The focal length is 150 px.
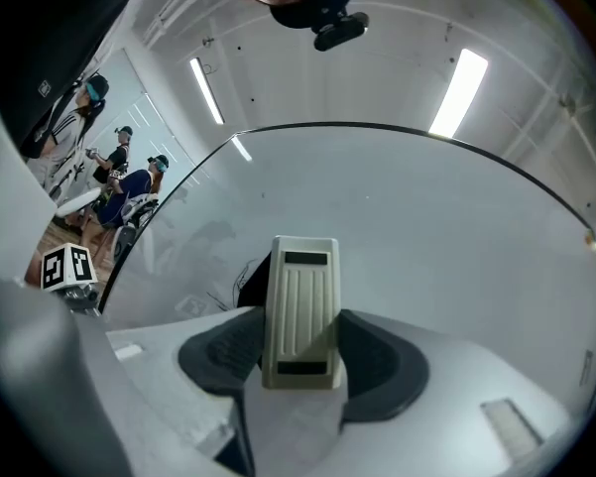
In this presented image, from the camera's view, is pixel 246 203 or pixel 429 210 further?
pixel 246 203

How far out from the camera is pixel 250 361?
72 millimetres

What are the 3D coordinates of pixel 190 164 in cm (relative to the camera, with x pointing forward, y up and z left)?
(316.5, 190.6, 278.8)

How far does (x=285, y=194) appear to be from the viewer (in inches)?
9.25

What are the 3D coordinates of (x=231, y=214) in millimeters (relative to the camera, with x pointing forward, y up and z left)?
(249, 41, 117)

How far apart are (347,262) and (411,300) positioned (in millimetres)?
73

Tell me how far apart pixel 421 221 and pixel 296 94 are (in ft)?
9.718

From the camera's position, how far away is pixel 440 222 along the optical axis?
139mm

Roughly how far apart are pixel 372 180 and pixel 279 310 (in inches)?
8.35

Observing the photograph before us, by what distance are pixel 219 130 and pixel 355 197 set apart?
4.683 m

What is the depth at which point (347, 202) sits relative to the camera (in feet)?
0.629

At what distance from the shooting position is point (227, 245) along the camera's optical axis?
21.1 cm

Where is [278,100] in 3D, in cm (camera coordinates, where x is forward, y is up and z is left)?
(217.6, 256.8, 38.5)

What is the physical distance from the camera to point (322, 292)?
0.098 m

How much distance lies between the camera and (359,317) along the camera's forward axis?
77mm

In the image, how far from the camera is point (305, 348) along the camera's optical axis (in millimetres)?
86

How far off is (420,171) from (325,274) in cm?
24.0

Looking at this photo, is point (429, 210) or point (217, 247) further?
point (217, 247)

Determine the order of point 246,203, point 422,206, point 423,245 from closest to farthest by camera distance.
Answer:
point 423,245 < point 422,206 < point 246,203

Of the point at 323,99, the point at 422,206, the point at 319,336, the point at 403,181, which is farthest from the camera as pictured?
the point at 323,99

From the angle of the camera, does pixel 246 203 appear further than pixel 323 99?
No

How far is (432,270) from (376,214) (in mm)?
90

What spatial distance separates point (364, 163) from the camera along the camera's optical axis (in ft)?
0.749
